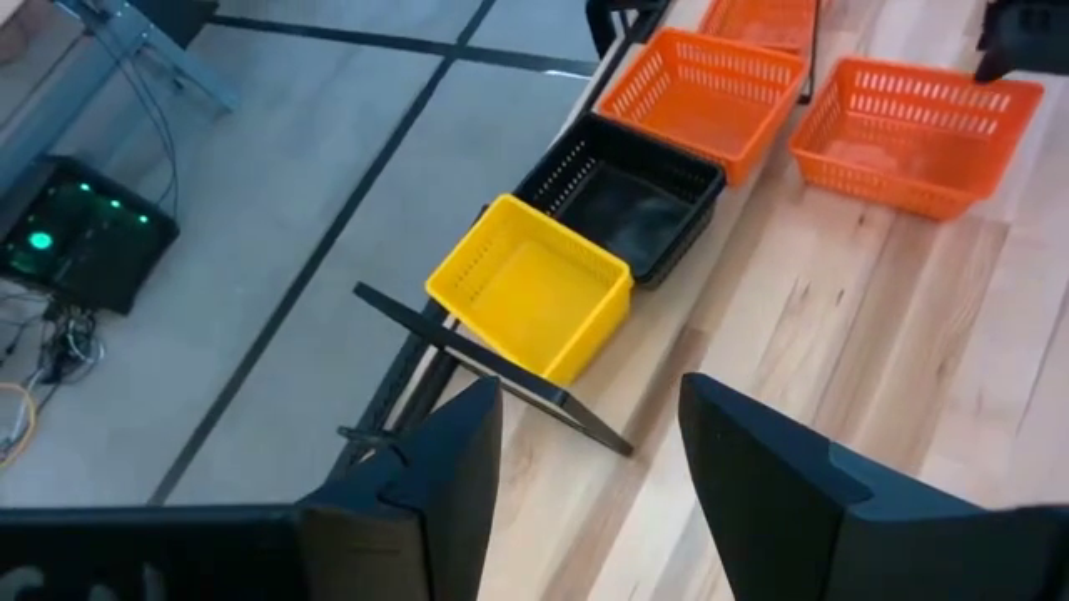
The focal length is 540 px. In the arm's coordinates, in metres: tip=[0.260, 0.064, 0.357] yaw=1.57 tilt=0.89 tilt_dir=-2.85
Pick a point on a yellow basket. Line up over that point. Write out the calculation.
Yellow basket: at (528, 282)
Where the gripper would land: (714, 542)
Error right in the picture ≈ -0.132 m
Error up in the picture ≈ 0.223 m
Picture right, in the arm's axes = (cos(yaw), sin(yaw)) = (cos(1.57), sin(1.57)) = (0.001, 1.000)
Picture up, in the arm's axes = (-sin(yaw), cos(yaw)) = (-1.000, 0.001)
Move = error right · picture right + error up · picture up = -0.132 · (0.001, 1.000) + 0.223 · (-1.000, 0.001) = (-0.223, -0.132) m
Target = tip + move = (0.260, 0.064) + (-0.223, -0.132) = (0.037, -0.068) m
Distance to move = √((-0.223)² + (-0.132)²) = 0.259 m
Lined up already (within 0.02 m)? 0.259 ≥ 0.02, so no
